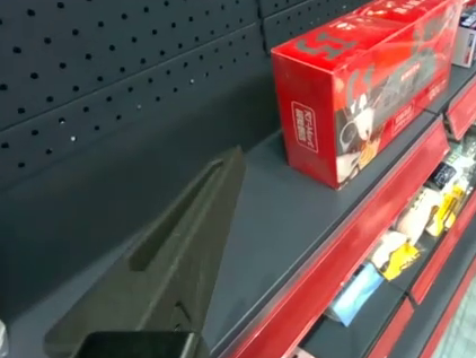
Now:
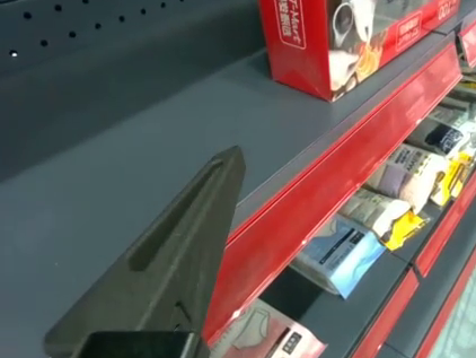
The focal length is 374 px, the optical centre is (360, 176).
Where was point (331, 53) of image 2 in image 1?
[338, 158]
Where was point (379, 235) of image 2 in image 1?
[378, 266]
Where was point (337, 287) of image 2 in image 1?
[339, 316]
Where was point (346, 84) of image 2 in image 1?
[350, 174]
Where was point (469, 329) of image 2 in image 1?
[463, 344]
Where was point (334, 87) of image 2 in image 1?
[340, 180]
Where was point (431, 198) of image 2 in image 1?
[426, 229]
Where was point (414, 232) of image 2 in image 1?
[410, 262]
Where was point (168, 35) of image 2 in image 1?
[196, 112]
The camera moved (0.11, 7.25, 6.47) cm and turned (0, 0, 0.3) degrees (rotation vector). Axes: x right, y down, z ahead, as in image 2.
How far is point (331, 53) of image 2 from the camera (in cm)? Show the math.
Same point in image 1: (338, 158)
Lens distortion: small
Corrected for the turn = (338, 158) rotated by (0, 0, -0.3) degrees = (338, 158)
Parallax in y = 158 − 53 = 105 px
Pixels from centre = 158 − 176 = -18 px
Depth = (focal length × move down − pixels from centre × move ahead) ÷ parallax = (374 × 7.25 − (-18) × 6.47) ÷ 105 = (2711.5 − (-116.46)) ÷ 105 = 2827.96 ÷ 105 = 26.9 cm
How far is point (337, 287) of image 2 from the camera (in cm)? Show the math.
Same point in image 1: (339, 316)
Lens distortion: small
Corrected for the turn = (339, 316) rotated by (0, 0, -0.3) degrees = (340, 316)
Parallax in y = 316 − 287 = 29 px
Pixels from centre = 316 − 176 = 140 px
Depth = (focal length × move down − pixels from centre × move ahead) ÷ parallax = (374 × 7.25 − 140 × 6.47) ÷ 29 = (2711.5 − 905.8) ÷ 29 = 1805.7 ÷ 29 = 62.3 cm
